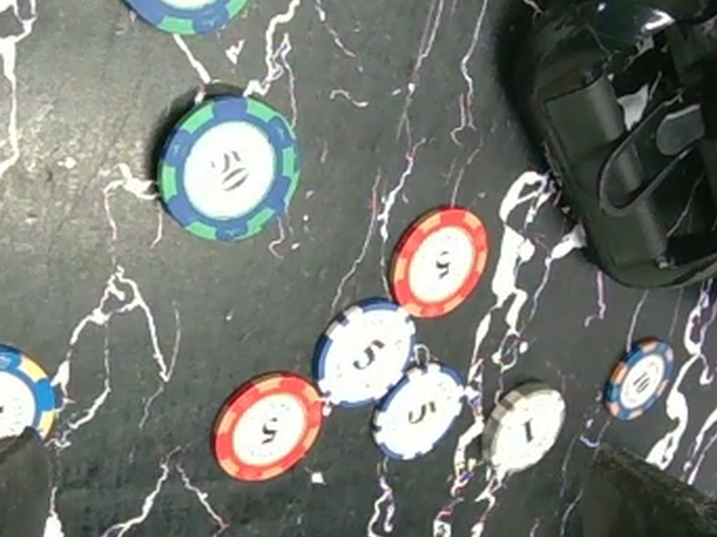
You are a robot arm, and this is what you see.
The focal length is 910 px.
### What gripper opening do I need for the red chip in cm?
About 4 centimeters across.

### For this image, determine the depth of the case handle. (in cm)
30 centimeters.

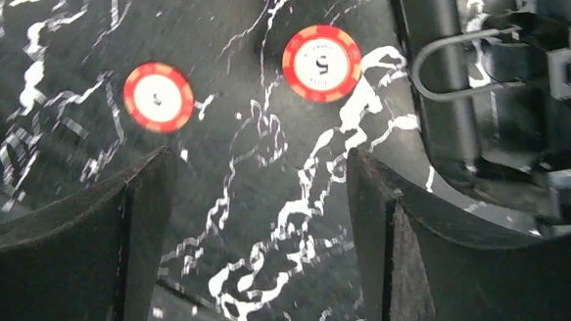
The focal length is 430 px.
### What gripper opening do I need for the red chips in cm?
About 4 centimeters across.

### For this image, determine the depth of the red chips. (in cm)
21 centimeters.

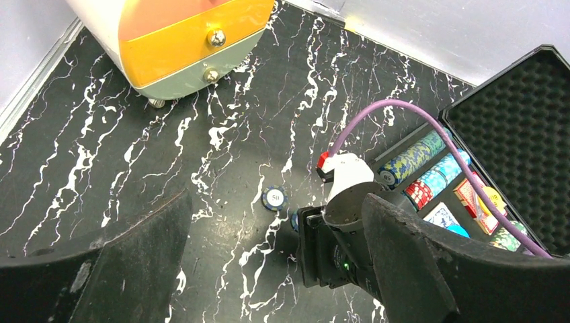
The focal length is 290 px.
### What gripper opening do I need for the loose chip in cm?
About 4 centimeters across.

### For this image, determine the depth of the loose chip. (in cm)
45 centimeters.

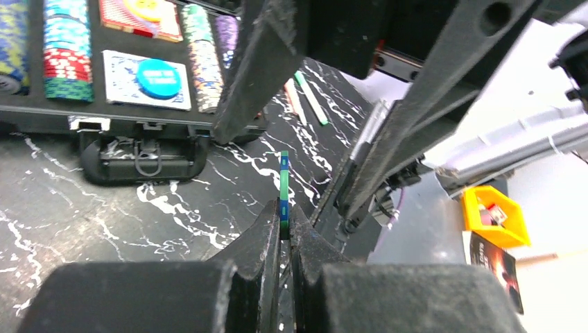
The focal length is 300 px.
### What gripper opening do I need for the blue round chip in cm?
About 5 centimeters across.

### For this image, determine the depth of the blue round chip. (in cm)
34 centimeters.

